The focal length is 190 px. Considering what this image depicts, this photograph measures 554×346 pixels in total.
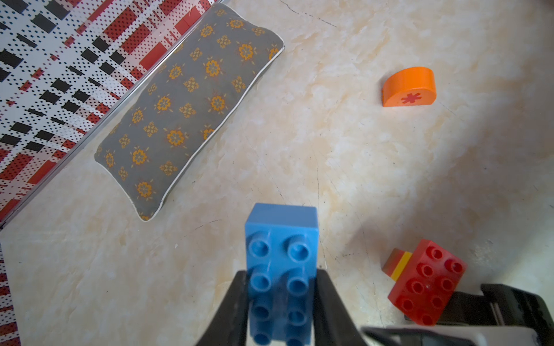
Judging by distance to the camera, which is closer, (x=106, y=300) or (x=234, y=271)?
(x=234, y=271)

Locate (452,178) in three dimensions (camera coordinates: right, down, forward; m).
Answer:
(0.221, 0.008, 0.250)

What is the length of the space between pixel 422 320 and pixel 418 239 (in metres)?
0.103

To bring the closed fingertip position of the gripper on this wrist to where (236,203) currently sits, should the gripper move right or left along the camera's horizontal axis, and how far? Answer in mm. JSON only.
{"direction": "left", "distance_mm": 69}

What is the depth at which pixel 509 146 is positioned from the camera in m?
0.244

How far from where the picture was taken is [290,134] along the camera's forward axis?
317 millimetres

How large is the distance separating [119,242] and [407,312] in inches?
16.91

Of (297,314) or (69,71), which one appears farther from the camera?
(69,71)

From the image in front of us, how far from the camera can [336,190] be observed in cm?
27.9

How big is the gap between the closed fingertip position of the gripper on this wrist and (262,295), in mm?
13

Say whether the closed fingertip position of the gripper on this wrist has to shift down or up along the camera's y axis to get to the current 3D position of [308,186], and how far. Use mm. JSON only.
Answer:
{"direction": "up", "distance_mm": 29}

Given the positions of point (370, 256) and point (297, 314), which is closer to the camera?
point (297, 314)

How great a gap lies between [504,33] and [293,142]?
13.18 inches

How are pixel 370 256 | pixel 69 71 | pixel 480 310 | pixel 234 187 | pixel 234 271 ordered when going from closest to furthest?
pixel 480 310 → pixel 370 256 → pixel 234 271 → pixel 234 187 → pixel 69 71

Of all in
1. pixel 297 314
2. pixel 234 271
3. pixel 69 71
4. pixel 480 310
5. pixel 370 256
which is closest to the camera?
pixel 297 314

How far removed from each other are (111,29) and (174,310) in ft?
1.640

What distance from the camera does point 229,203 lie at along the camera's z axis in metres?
0.312

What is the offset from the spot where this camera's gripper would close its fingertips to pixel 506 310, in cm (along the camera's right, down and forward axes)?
(17.0, 4.7, 5.0)

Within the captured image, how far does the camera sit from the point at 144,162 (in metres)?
0.304

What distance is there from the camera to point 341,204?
0.273 m

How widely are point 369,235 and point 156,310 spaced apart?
0.332 metres

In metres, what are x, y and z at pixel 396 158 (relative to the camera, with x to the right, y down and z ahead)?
(0.161, -0.016, 0.272)

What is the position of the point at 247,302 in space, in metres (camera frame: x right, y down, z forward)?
(-0.014, 0.053, 0.084)

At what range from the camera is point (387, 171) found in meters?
0.270

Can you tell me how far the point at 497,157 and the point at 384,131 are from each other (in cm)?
13.3

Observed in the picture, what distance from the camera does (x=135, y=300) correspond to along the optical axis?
1.013ft

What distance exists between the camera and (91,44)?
0.379 metres
